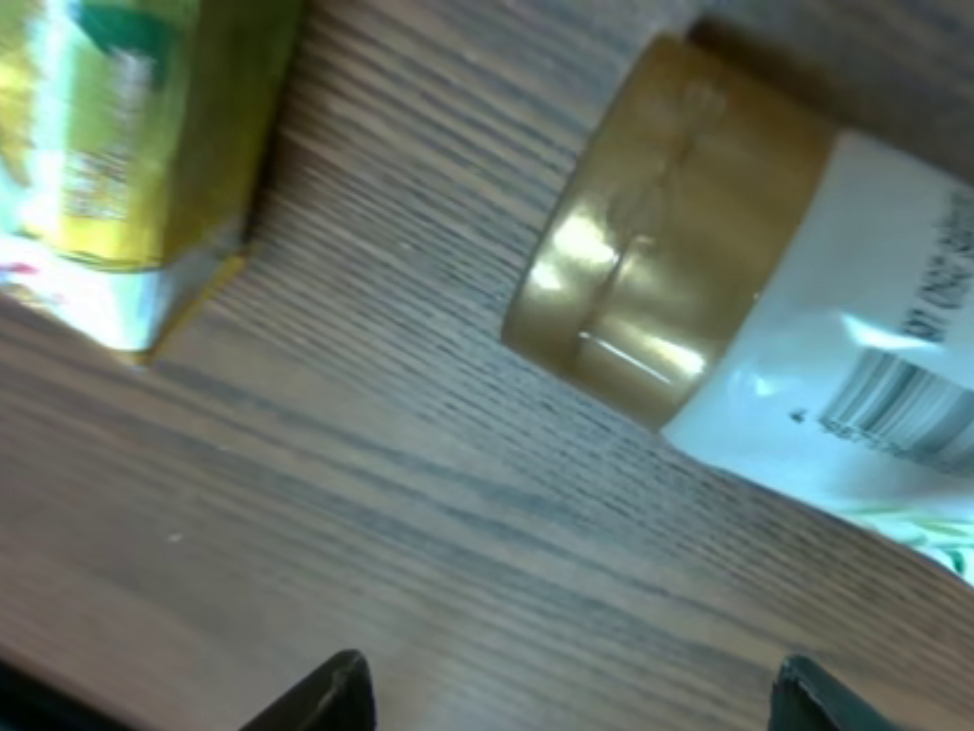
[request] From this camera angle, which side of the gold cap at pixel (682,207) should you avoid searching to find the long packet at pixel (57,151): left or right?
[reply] right
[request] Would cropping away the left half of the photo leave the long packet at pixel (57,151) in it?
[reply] no
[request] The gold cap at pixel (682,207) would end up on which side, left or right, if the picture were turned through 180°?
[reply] left
